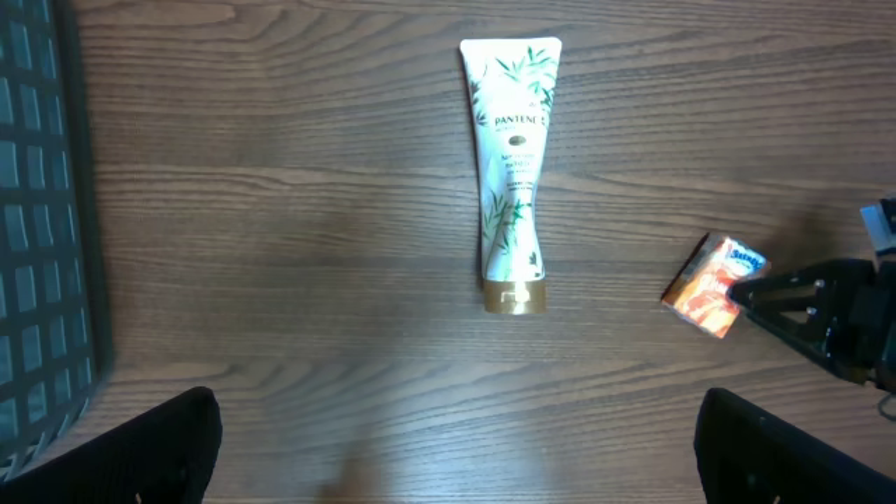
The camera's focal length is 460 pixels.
Operator: Robot self-check: advance 63 cm in gripper direction; still short of the Pantene tube? Yes or no?
Robot: no
Operator: How should I move, left or right, to get my gripper in line with the Pantene tube?
Robot: right
